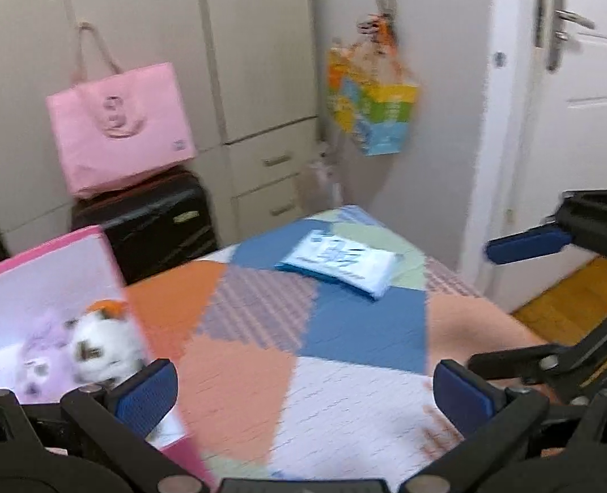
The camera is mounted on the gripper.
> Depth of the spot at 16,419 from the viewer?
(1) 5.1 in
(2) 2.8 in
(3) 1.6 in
(2) 2.8 in
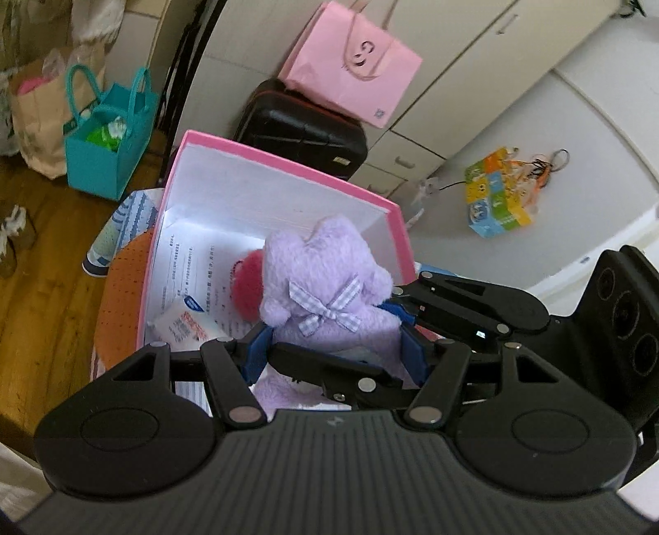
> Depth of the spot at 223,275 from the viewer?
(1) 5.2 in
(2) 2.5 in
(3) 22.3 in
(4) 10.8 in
(4) 10.8 in
